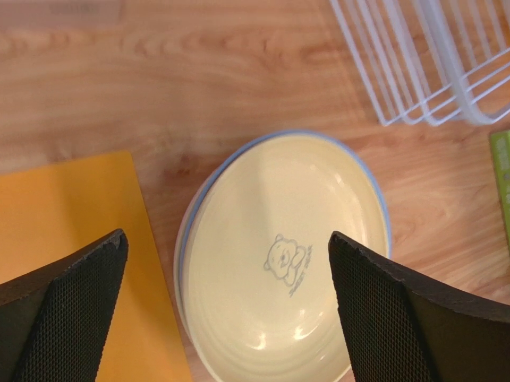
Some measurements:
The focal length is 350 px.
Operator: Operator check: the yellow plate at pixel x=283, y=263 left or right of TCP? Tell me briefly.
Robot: With the gripper as reference, the yellow plate at pixel x=283, y=263 sits to the right.
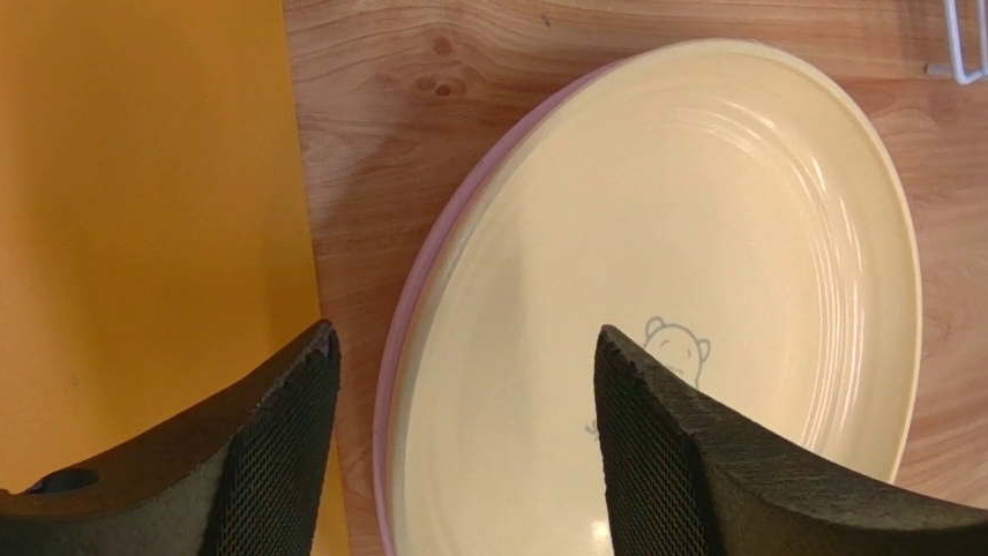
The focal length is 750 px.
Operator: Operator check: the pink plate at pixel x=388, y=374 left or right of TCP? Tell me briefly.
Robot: With the gripper as reference, the pink plate at pixel x=388, y=374 sits to the left.
